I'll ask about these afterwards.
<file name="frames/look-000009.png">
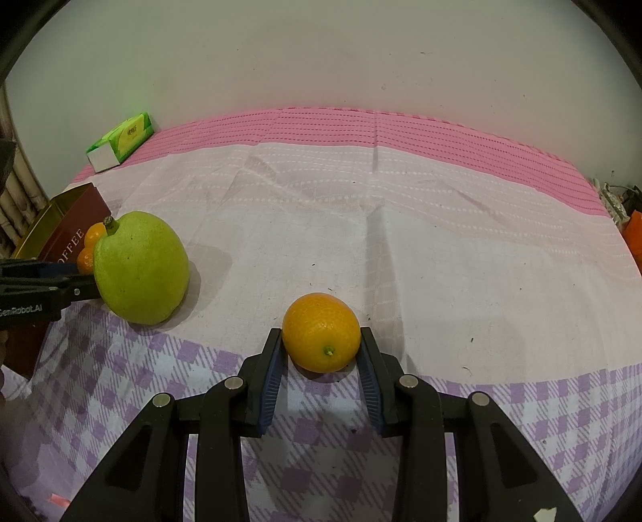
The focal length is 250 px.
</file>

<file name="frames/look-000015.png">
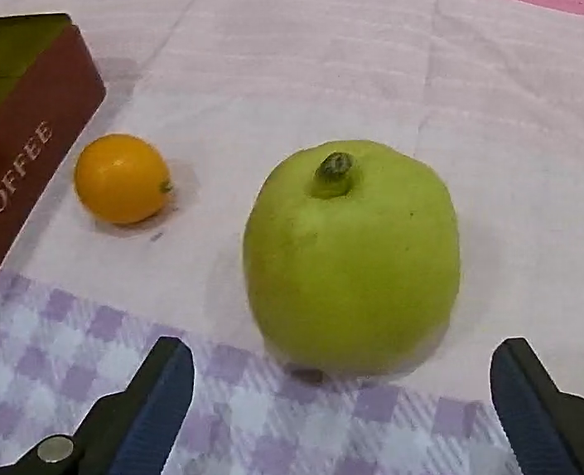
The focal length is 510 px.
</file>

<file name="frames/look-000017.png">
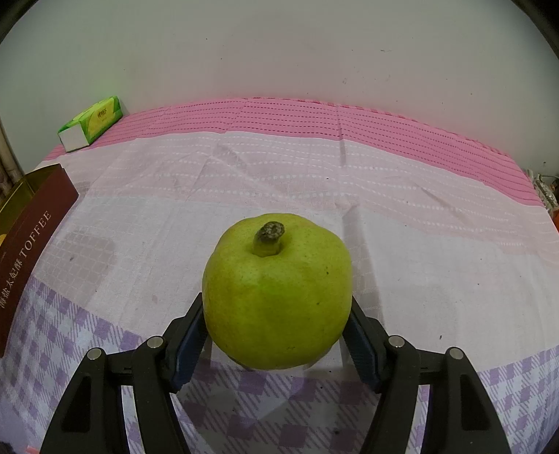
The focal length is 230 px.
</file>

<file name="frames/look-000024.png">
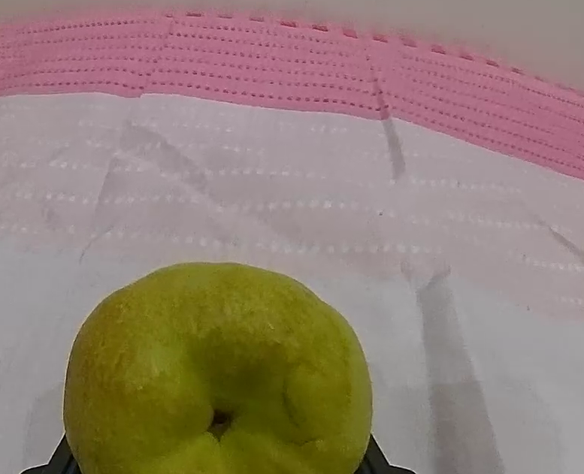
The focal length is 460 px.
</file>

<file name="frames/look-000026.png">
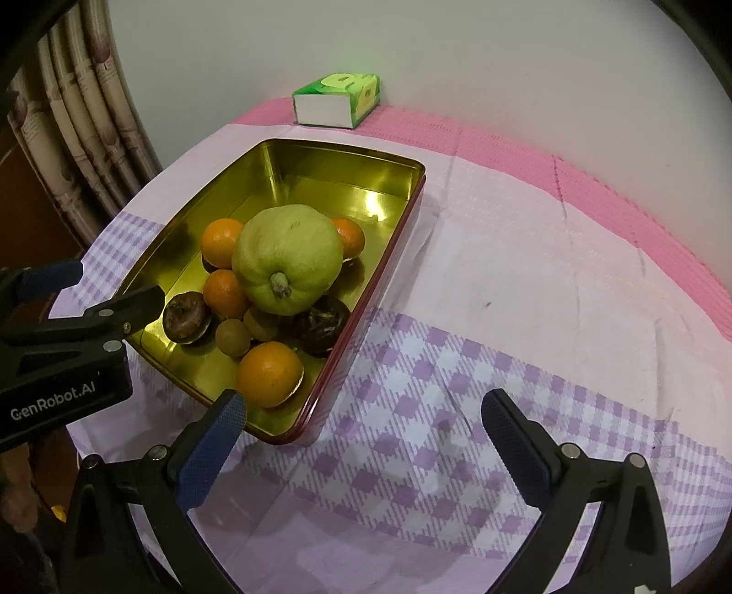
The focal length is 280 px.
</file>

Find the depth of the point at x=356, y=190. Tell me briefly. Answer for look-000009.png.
Close to 19.7 centimetres.
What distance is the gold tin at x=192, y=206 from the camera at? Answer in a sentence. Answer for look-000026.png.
The depth is 19.5 centimetres.
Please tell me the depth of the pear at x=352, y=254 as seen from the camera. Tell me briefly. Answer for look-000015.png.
Somewhere near 12.0 centimetres.
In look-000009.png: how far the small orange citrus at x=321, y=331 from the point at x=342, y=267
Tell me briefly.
About 6.1 centimetres apart.
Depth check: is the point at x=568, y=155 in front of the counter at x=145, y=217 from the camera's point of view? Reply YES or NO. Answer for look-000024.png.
NO
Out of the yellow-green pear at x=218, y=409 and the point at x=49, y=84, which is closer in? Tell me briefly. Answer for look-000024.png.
The yellow-green pear at x=218, y=409, by the look of it.
